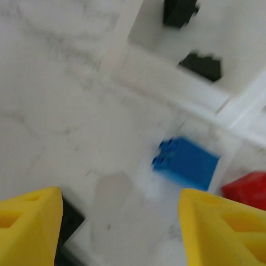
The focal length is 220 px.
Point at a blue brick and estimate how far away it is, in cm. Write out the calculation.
Location: (185, 163)
Endpoints: (159, 147), (211, 178)
Size in the image = √((211 - 159)² + (178 - 147)²) = 61 px
Physical size ≈ 5.0 cm
Distance = focal length × physical size / size in the image = 220 × 5.0 / 61 = 18.0 cm
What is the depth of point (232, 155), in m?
0.222
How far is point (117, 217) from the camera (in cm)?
18.6
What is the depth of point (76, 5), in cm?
20.7
